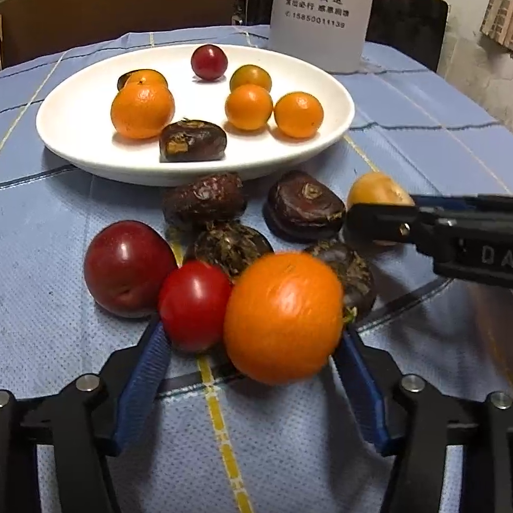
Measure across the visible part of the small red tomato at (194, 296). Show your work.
Actual size ≈ 3.5 cm
Edges: (183, 353), (202, 261)
Size in the image = sqrt((202 - 183)^2 + (353 - 261)^2) = 94 px
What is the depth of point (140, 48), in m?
0.412
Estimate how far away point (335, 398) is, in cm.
11.8
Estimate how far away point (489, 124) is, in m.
0.327
